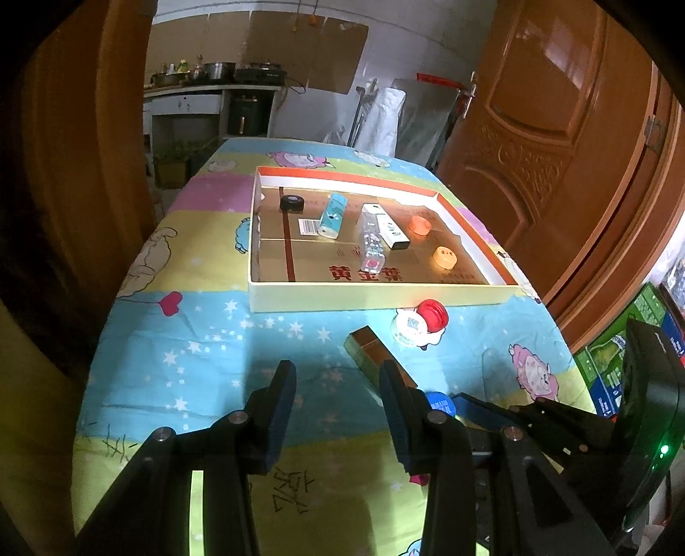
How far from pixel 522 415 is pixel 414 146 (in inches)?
66.68

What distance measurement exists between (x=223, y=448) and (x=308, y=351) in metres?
0.126

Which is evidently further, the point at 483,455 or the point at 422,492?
the point at 422,492

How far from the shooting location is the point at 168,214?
0.832 feet

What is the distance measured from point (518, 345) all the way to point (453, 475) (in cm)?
25.9

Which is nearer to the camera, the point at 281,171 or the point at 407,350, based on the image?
the point at 407,350

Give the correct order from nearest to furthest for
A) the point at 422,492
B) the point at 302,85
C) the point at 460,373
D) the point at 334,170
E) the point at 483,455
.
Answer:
the point at 483,455 < the point at 422,492 < the point at 460,373 < the point at 334,170 < the point at 302,85

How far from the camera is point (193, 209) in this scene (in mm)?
270

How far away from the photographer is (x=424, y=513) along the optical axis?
120 mm

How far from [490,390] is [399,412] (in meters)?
0.165

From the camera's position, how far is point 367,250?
9.82 inches

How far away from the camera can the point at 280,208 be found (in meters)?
0.299

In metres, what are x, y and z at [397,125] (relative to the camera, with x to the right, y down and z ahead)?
(0.328, -0.986, 1.228)

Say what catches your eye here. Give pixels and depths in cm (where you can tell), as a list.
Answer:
- brown door (547, 142)
- cartoon-print cloth (179, 337): 16.4 cm
- tray (325, 297): 20.0 cm

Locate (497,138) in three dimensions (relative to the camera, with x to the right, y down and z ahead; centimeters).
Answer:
(55.9, -56.8, 67.5)

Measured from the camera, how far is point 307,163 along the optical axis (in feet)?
1.474

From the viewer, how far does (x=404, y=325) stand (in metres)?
0.210

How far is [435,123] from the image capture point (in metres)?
1.194
